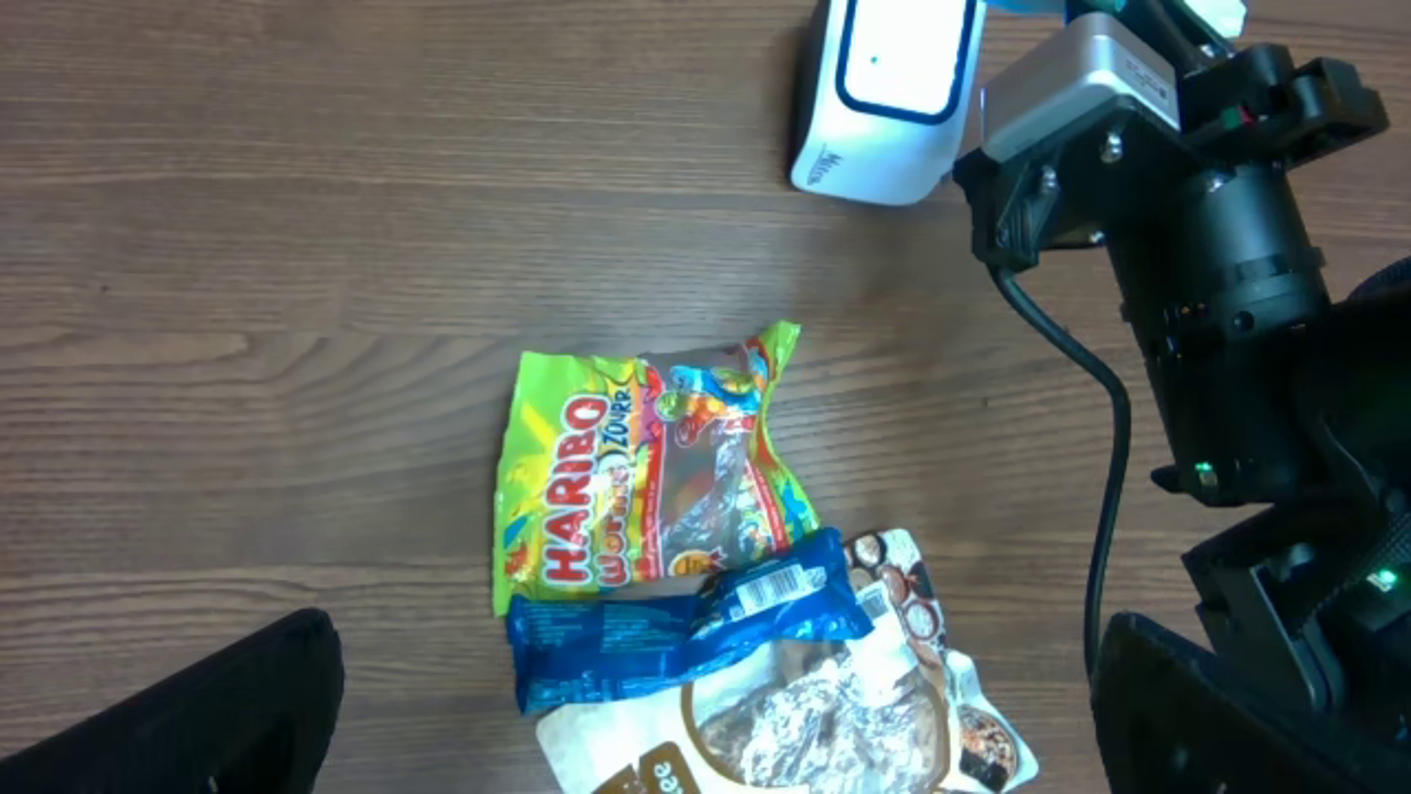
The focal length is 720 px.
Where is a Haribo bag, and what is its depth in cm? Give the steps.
Pixel: (627, 497)
Edges: (496, 487), (776, 453)
Span in pixels = √((776 − 496)² + (487 − 453)²) = 282 px
Real span ≈ 15.1 cm
Depth = focal length × real span / span in pixels = 720 × 15.1 / 282 = 38.6 cm
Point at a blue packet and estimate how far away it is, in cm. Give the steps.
Pixel: (684, 629)
Edges: (515, 660), (851, 587)
Span in pixels = √((851 − 515)² + (660 − 587)²) = 344 px
Real span ≈ 17.7 cm
Depth = focal length × real span / span in pixels = 720 × 17.7 / 344 = 37.0 cm
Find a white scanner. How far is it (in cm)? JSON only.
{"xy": [882, 89], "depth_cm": 39.3}
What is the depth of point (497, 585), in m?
0.38
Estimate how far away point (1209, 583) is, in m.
0.24
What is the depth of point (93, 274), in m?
0.37
